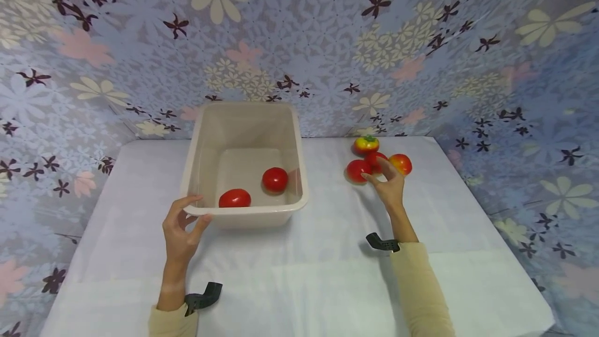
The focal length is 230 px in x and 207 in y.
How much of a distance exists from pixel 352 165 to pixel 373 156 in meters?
0.069

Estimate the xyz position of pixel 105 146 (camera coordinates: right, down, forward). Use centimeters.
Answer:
(-50.5, -6.5, 61.0)

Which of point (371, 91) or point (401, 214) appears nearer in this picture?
point (401, 214)

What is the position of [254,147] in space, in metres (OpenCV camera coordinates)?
(-0.118, -0.071, 0.693)

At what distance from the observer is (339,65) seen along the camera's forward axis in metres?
0.449

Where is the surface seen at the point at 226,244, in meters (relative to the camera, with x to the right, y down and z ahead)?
(-0.150, 0.192, 0.512)

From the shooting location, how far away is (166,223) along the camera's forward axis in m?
0.370

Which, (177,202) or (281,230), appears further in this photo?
(281,230)

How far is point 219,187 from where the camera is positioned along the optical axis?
600mm

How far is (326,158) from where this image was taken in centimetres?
70.3

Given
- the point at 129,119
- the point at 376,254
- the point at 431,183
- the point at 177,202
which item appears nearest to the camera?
the point at 177,202

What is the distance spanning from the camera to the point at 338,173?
2.191 feet

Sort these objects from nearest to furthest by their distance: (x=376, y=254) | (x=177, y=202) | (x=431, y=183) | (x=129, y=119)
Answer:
(x=177, y=202) < (x=376, y=254) < (x=129, y=119) < (x=431, y=183)

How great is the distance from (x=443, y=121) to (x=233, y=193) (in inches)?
26.85

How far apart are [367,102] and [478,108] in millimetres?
323

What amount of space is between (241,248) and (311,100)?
0.423 meters

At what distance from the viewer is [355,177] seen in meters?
0.641

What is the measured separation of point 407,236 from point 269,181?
1.111 ft

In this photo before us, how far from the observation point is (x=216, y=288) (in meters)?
0.410

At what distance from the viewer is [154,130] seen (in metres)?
0.637

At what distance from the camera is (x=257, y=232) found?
52.1 cm

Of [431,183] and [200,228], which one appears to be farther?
[431,183]

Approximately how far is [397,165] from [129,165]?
735 mm
